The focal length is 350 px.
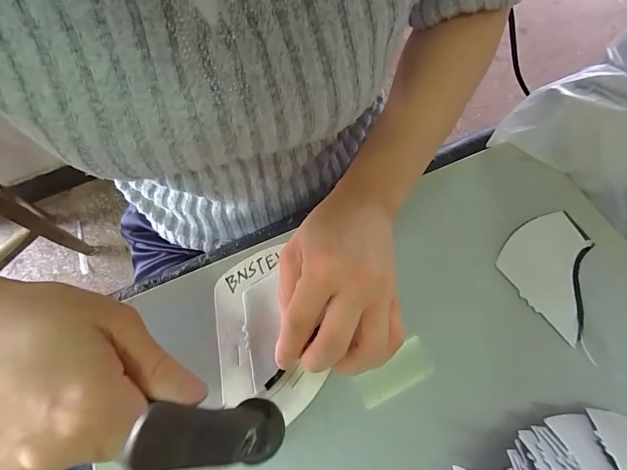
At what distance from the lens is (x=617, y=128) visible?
256mm

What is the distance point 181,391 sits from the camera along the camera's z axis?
166 mm

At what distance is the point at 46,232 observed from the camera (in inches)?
38.10

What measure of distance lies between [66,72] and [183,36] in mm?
55

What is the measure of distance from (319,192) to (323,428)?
195 mm

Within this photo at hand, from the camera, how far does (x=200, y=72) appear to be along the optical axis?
0.558 feet

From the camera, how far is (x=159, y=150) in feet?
0.626

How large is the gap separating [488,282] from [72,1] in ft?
0.959

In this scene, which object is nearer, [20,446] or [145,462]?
[145,462]

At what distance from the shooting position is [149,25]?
6.22 inches

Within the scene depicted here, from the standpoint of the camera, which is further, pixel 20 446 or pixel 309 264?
pixel 309 264

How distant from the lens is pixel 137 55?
16.2 centimetres

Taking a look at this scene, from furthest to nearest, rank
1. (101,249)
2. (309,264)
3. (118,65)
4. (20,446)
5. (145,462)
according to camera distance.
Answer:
(101,249) → (309,264) → (118,65) → (20,446) → (145,462)

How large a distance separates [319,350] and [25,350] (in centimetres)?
13.5

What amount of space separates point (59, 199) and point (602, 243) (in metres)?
1.473

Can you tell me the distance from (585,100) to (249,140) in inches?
10.35

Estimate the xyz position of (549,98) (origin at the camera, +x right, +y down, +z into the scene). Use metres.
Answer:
(0.195, -0.113, 0.286)

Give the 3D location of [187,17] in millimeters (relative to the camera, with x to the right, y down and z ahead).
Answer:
(-58, -101, 158)

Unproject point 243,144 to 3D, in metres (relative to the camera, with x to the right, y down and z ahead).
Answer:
(-0.040, -0.052, 0.199)

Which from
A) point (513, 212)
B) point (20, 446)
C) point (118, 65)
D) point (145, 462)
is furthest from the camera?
point (513, 212)

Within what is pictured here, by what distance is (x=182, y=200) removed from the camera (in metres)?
0.312

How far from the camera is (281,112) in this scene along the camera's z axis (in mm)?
188
